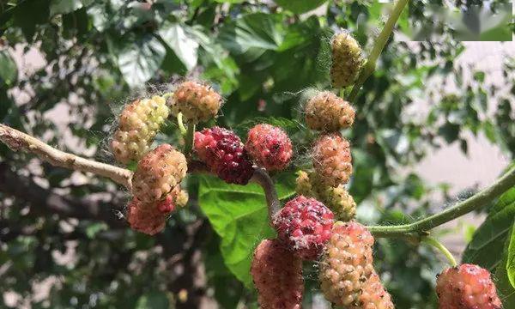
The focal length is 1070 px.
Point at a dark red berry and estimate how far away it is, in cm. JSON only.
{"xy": [304, 226], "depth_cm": 27.7}
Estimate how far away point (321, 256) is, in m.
0.276
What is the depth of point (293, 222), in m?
0.279
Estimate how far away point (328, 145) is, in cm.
30.0
